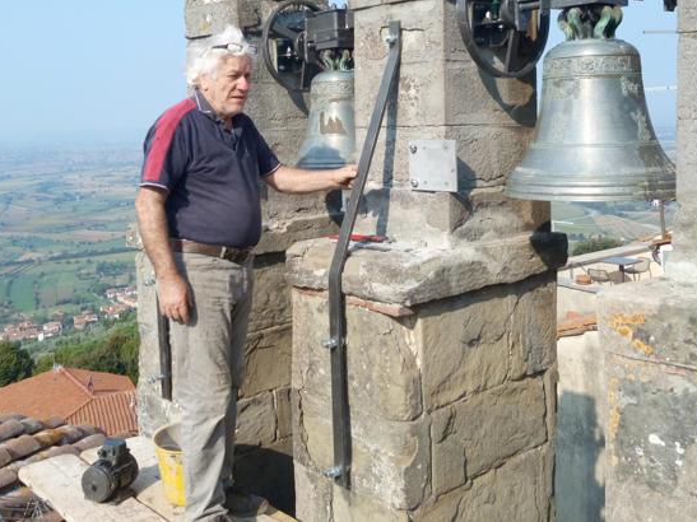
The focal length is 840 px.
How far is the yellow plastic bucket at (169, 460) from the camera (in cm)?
348.2
